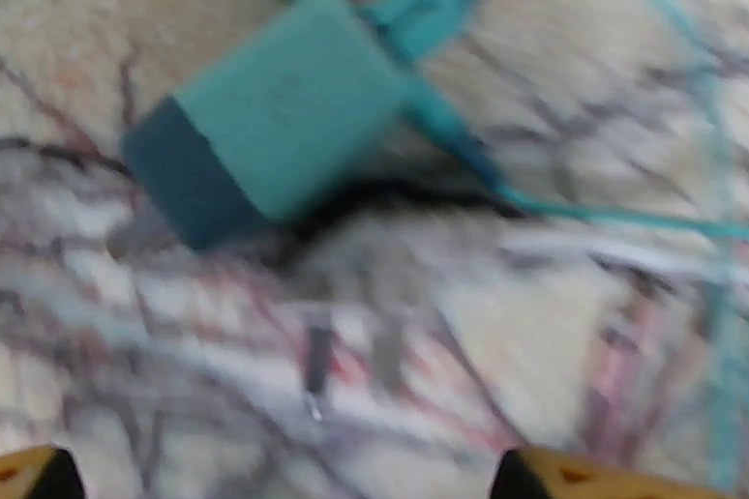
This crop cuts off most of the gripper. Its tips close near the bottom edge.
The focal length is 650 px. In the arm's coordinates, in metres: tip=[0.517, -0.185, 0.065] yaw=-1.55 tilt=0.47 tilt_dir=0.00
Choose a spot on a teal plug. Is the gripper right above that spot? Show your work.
Teal plug: pixel (269, 126)
Spot straight below the gripper: (255, 361)
Gap right in the image ≈ 0.002 m
Gap up in the image ≈ 0.052 m
Image right, in the arm's axes = (cos(yaw), sin(yaw)) = (cos(-1.55), sin(-1.55)) = (0.021, -1.000)
Image up, in the arm's axes = (-sin(yaw), cos(yaw)) = (1.000, 0.021)
Move = gap right × image right + gap up × image up = 0.002 × (0.021, -1.000) + 0.052 × (1.000, 0.021) = (0.052, -0.001) m
New position = tip + move = (0.517, -0.185) + (0.052, -0.001) = (0.569, -0.186) m
Length of the move = √(0.052² + (-0.001)²) = 0.052 m
Lined up (within 0.02 m)? 0.052 ≥ 0.02, so no
